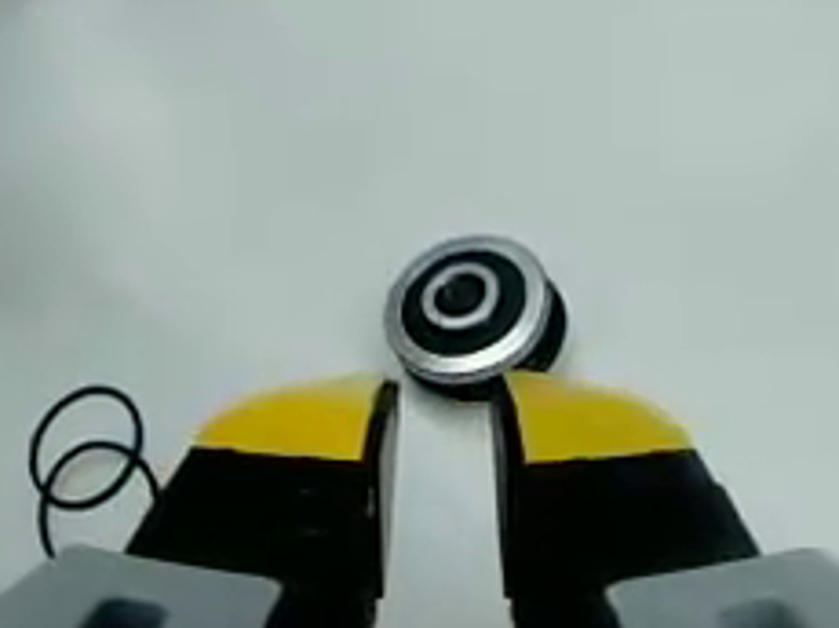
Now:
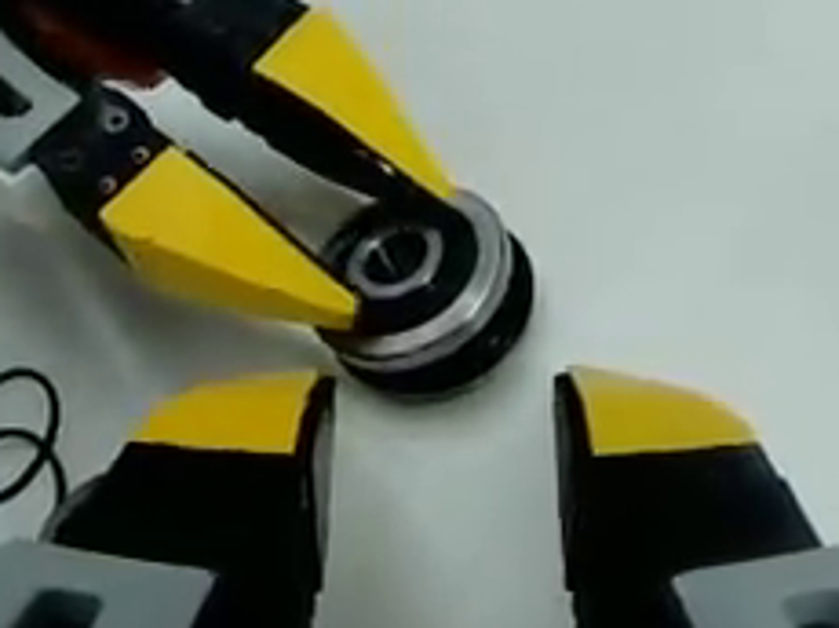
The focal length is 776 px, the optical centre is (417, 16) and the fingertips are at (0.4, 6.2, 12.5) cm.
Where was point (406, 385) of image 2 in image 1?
[467, 395]
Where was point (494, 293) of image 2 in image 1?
[537, 328]
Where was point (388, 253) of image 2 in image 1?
[452, 290]
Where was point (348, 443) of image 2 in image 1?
[411, 448]
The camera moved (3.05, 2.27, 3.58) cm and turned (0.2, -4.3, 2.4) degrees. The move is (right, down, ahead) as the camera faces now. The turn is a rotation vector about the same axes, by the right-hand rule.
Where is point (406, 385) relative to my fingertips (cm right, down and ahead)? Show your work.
Match in image 1: (467, 395)
Lens distortion: large, but it has little effect on this depth
Corrected for the turn = (467, 395) rotated by (-0.2, 4.3, -2.4) degrees = (542, 398)
Shift in x = 542 - 406 = 136 px
Pixels from centre = 542 - 417 = 125 px
Depth = (focal length × move right - pixels from centre × move ahead) / shift = (776 × 3.05 - 125 × 3.58) / 136 = (2366.8 - 447.5) / 136 = 1919.3 / 136 = 14.1 cm
Right of the camera ≈ -0.2 cm
Down from the camera ≈ 7.3 cm
Offset = (right, down, depth) - fingertips = (-0.2, 7.3, 14.1) - (0.4, 6.2, 12.5) = (-0.6, 1.1, 1.6) cm
If I closed now, would that point be between the fingertips? no
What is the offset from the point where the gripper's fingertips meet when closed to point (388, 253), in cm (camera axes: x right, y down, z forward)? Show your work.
Match in image 1: (452, 290)
Lens distortion: small
Corrected for the turn = (452, 290) rotated by (-0.2, 4.3, -2.4) degrees = (522, 292)
Shift in x = 522 - 388 = 134 px
Pixels from centre = 522 - 417 = 105 px
Depth = (focal length × move right - pixels from centre × move ahead) / shift = (776 × 3.05 - 105 × 3.58) / 134 = (2366.8 - 375.9) / 134 = 1990.9 / 134 = 14.9 cm
Right of the camera ≈ -0.6 cm
Down from the camera ≈ 4.7 cm
Offset = (right, down, depth) - fingertips = (-0.6, 4.7, 14.9) - (0.4, 6.2, 12.5) = (-1.0, -1.5, 2.4) cm
If I closed now, would that point be between the fingertips? no
